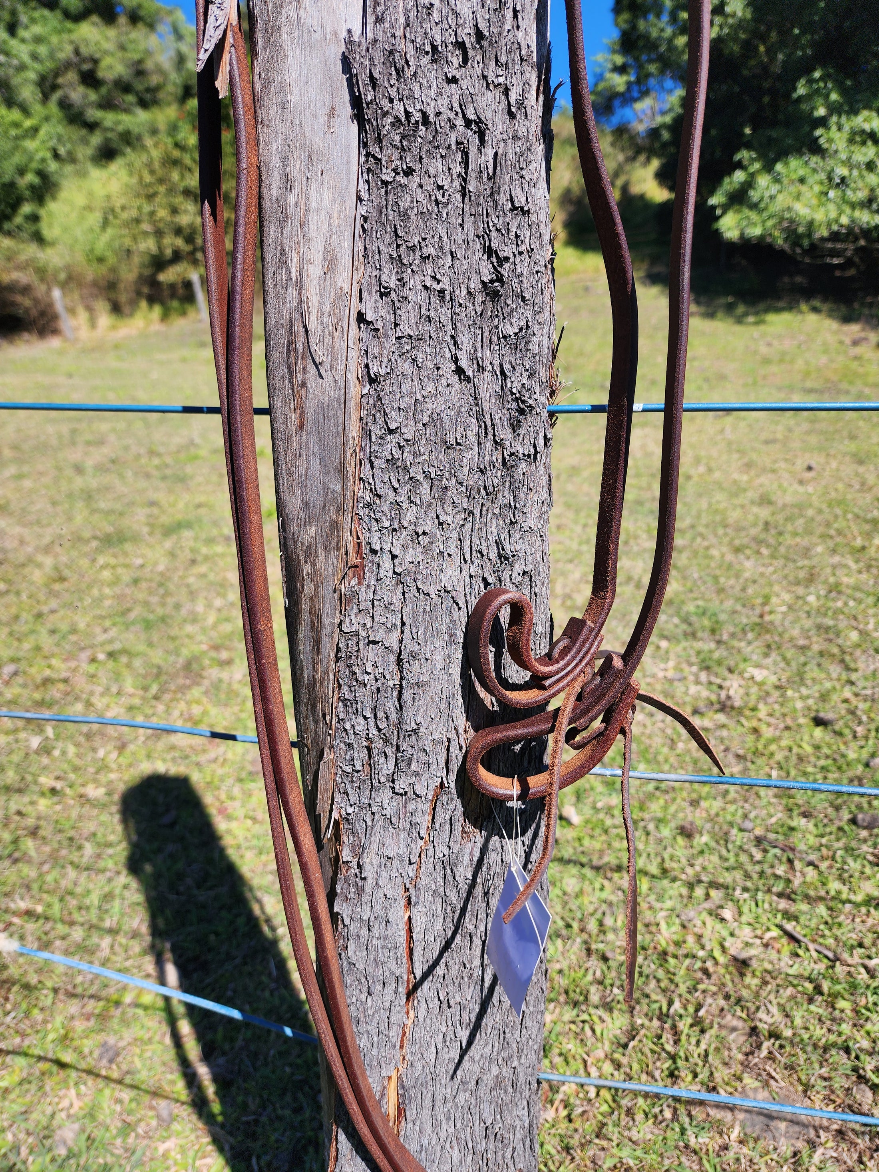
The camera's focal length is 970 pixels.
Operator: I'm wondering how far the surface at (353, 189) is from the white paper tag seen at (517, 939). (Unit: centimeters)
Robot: Roughly 41.1 centimetres in a straight line.
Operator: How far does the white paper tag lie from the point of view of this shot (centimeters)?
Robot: The depth is 55.0 centimetres.
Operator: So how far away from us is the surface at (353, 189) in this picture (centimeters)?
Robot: Close to 46.8 centimetres.
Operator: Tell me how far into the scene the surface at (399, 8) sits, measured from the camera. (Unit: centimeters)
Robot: The surface at (399, 8) sits about 44.5 centimetres away.
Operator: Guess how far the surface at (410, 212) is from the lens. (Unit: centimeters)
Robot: The surface at (410, 212) sits about 46.9 centimetres away.
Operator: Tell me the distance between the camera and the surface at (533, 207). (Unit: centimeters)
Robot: Somewhere near 48.1 centimetres.
